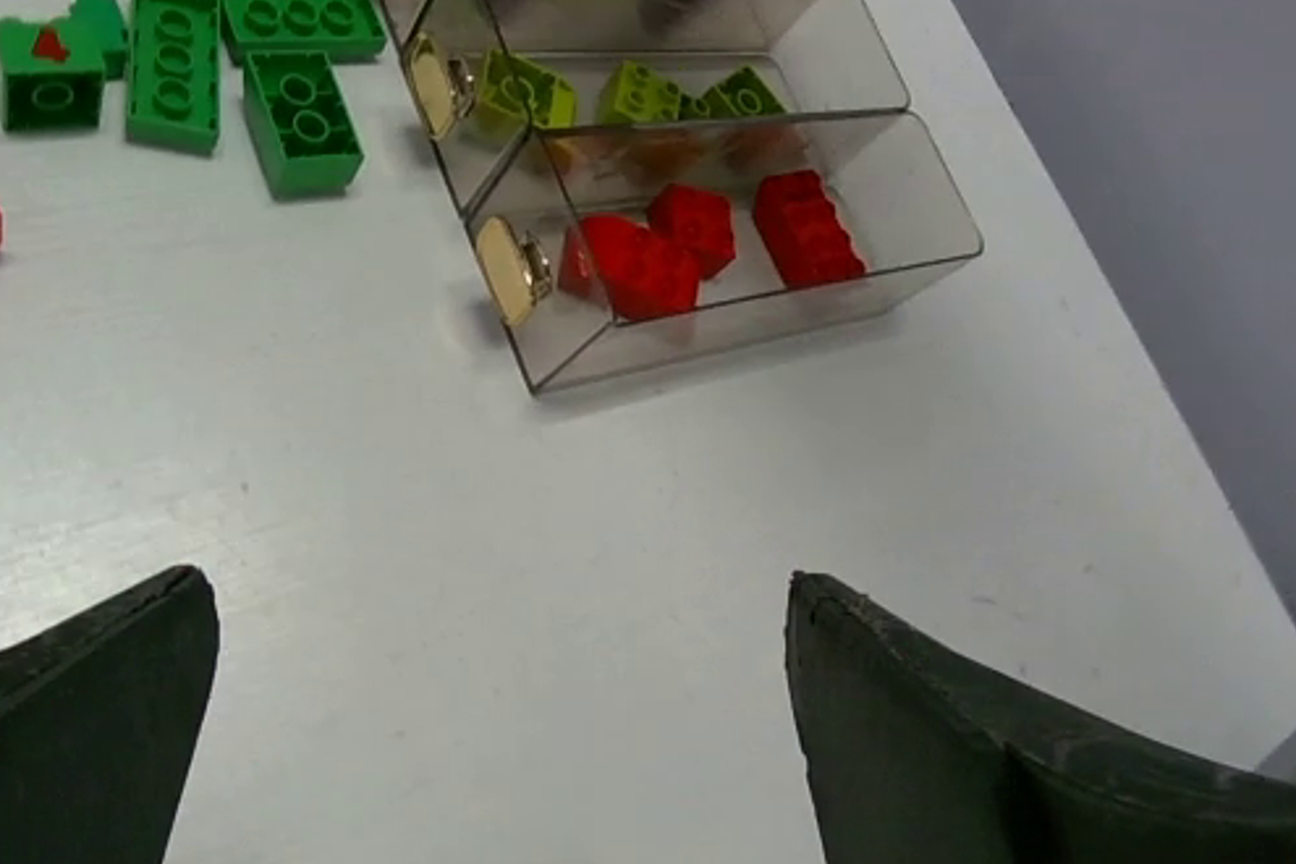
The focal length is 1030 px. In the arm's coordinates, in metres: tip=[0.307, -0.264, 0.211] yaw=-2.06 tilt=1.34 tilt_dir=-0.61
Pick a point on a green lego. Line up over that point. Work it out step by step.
Green lego: at (176, 22)
Where the gripper would land: (225, 775)
Gap right in the picture: about -0.056 m
Gap up in the picture: about 0.267 m
Picture right, in the arm's axes = (cos(yaw), sin(yaw)) = (cos(-2.06), sin(-2.06)) = (-0.470, -0.883)
Picture up, in the arm's axes = (-sin(yaw), cos(yaw)) = (0.883, -0.470)
Move = gap right * picture right + gap up * picture up = -0.056 * (-0.470, -0.883) + 0.267 * (0.883, -0.470) = (0.262, -0.076) m
New position = tip + move = (0.307, -0.264) + (0.262, -0.076) = (0.569, -0.340) m
Distance to move = sqrt(0.262^2 + (-0.076)^2) = 0.273 m
Lined up before the move (within 0.02 m)? 0.273 >= 0.02, so no
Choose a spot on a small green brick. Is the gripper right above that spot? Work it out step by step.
Small green brick: at (95, 3)
Where the gripper would land: (225, 775)
Gap right in the picture: about -0.083 m
Gap up in the picture: about 0.255 m
Picture right, in the arm's axes = (cos(yaw), sin(yaw)) = (cos(-2.06), sin(-2.06)) = (-0.470, -0.883)
Picture up, in the arm's axes = (-sin(yaw), cos(yaw)) = (0.883, -0.470)
Move = gap right * picture right + gap up * picture up = -0.083 * (-0.470, -0.883) + 0.255 * (0.883, -0.470) = (0.264, -0.047) m
New position = tip + move = (0.307, -0.264) + (0.264, -0.047) = (0.571, -0.311) m
Distance to move = sqrt(0.264^2 + (-0.047)^2) = 0.268 m
Lined up (within 0.02 m)? 0.268 >= 0.02, so no
